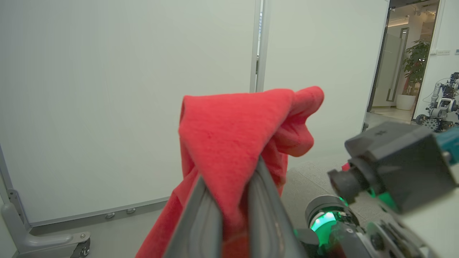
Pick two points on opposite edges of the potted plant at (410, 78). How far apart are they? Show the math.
Real size ≈ 154.7 cm
Edges: (404, 109), (419, 39)
Apparent size = √((419 − 404)² + (109 − 39)²) = 72 px
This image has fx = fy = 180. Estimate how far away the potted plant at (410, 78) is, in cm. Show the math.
Distance from the camera = focal length × real size / apparent size = 180 × 154.7 / 72 = 386.7 cm
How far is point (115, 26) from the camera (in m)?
0.594
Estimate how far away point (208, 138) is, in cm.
7.9
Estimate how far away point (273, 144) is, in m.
0.106
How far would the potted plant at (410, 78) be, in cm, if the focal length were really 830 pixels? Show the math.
Distance from the camera = focal length × real size / apparent size = 830 × 154.7 / 72 = 1783.3 cm
